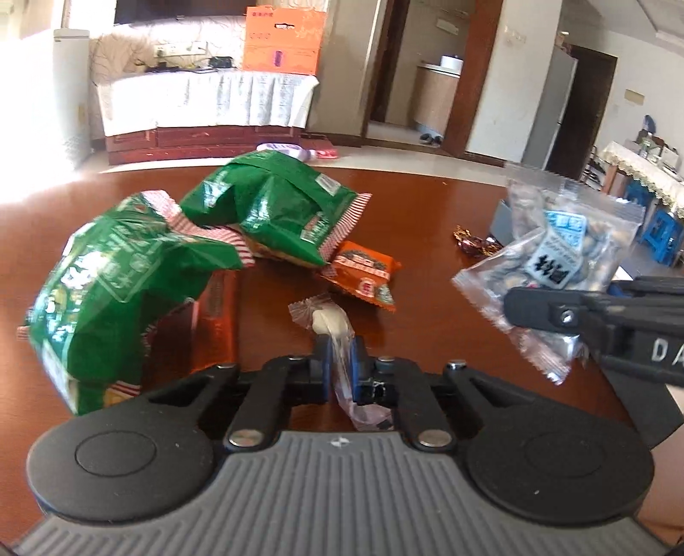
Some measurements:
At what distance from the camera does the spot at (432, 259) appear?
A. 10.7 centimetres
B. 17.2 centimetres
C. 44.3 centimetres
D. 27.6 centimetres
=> D
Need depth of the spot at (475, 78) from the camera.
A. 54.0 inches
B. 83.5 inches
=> B
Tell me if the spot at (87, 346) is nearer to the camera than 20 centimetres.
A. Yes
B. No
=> A
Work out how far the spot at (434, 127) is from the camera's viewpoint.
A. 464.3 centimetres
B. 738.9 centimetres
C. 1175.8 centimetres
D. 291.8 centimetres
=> D
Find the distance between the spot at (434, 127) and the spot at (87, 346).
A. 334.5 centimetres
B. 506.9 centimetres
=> A
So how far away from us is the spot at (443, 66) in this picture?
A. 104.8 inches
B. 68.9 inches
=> A
